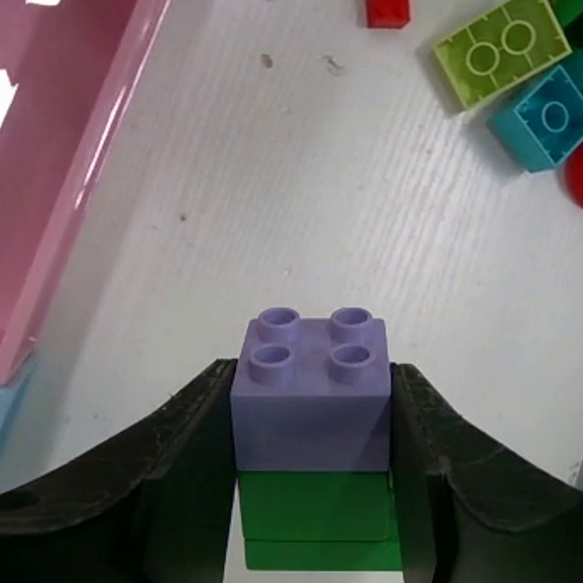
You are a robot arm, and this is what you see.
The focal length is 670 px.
Operator: Counting the lime brick seen at (515, 39) and the purple brick seen at (311, 378), how many lie further left in the image than the purple brick seen at (311, 378): none or one?
A: one
B: none
Robot: B
Operator: Looking from the camera, where would a wedge on the purple brick seen at (311, 378) stop it from drifting sideways into the lime brick seen at (515, 39), left or right?
A: right
B: left
Robot: A
Operator: If you pan a magnifier downward starting at the photo's top edge, which of the lime brick seen at (515, 39) or the purple brick seen at (311, 378) does it pass over first?
A: the purple brick
B: the lime brick
Robot: B
